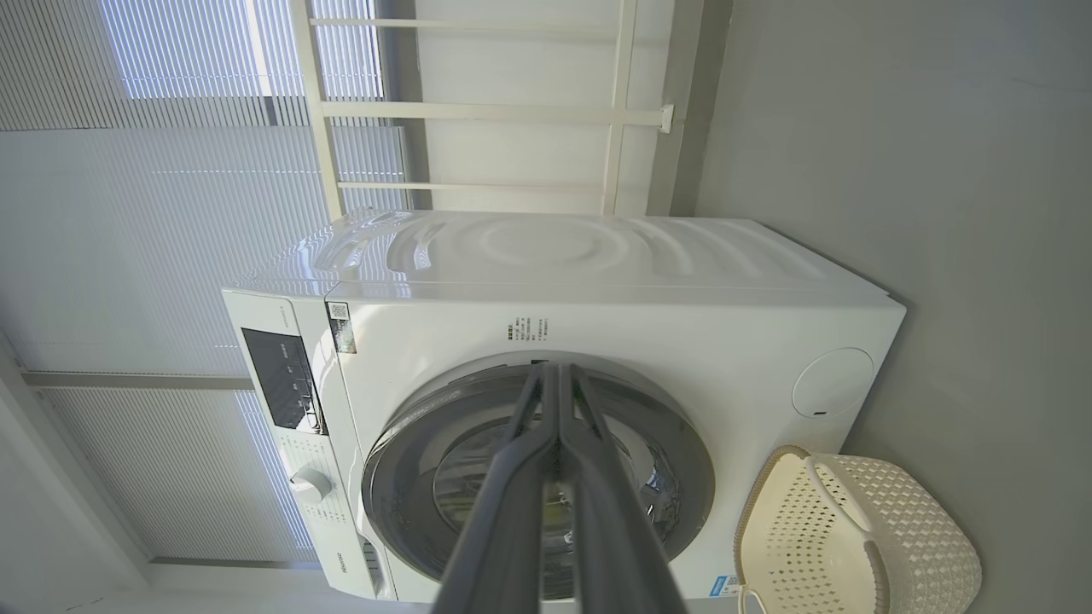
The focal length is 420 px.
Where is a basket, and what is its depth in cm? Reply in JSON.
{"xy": [885, 559], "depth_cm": 36.0}
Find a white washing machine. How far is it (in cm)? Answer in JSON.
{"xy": [726, 333], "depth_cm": 46.1}
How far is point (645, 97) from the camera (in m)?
1.061
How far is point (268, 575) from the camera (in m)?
1.763
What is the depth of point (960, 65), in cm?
39.8
